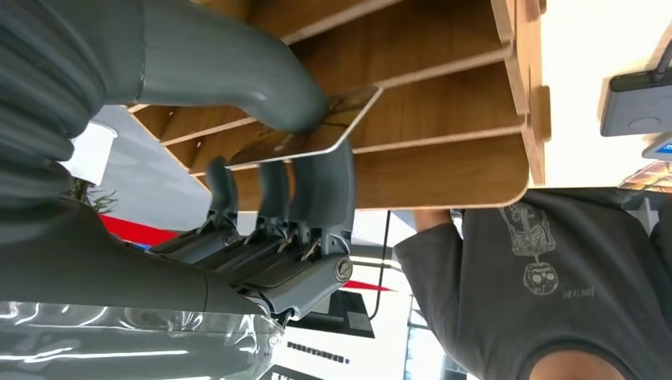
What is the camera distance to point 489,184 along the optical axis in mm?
175

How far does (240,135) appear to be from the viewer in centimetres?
24.9

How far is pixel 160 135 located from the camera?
0.247 metres

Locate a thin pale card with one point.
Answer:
(342, 119)

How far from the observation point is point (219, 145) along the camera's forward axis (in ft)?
0.850
